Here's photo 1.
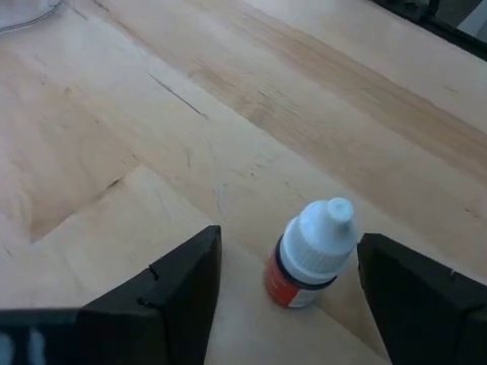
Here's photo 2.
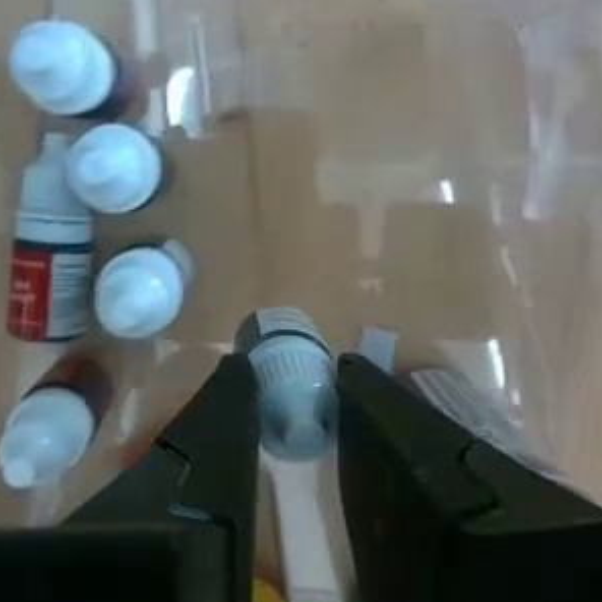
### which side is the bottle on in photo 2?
left

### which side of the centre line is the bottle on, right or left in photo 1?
right

